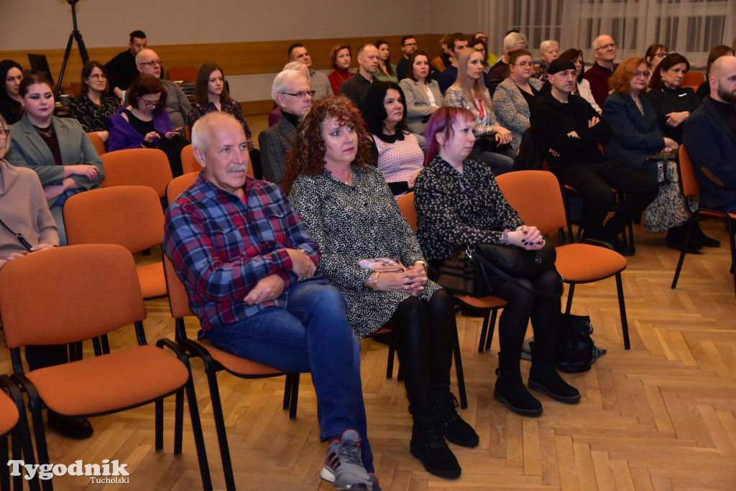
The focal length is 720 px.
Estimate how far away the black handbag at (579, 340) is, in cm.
311.5
